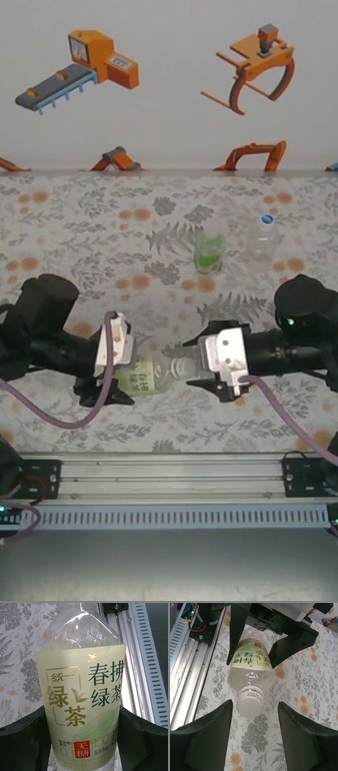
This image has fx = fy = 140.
If you measured from the camera, how much farther would the surface at (331, 654) be than the white round screw cap at (249, 702)? Tell me briefly. Answer: Something like 54.7 cm.
If you measured from the camera, how much farther would the surface at (213, 636) be than the surface at (305, 626)? Tell me briefly. Answer: Something like 29.4 cm.
If you measured from the camera, how much farther would the surface at (271, 703) be than the surface at (230, 636)? Tell me briefly. Answer: Something like 28.7 cm.
If you measured from the camera, how much farther would the surface at (280, 622) be than the surface at (282, 717)? Tell me briefly. Answer: Something like 4.9 cm.
Calculate the distance from the white round screw cap at (249, 702) to the surface at (271, 703). Tell me briefly. Answer: Just about 34.8 cm.
